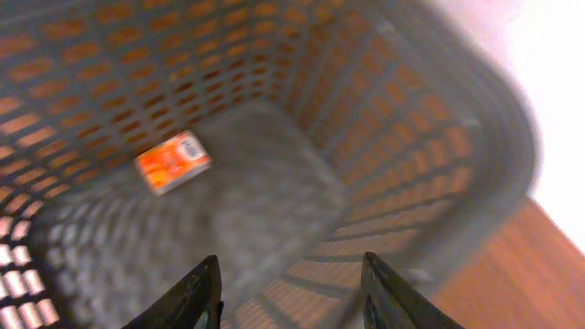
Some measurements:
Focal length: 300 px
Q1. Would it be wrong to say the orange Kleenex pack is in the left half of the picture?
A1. No

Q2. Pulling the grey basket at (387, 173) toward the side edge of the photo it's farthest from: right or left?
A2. Left

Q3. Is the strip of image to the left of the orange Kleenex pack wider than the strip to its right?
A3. No

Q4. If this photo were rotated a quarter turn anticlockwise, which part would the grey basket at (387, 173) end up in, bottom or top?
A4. Top

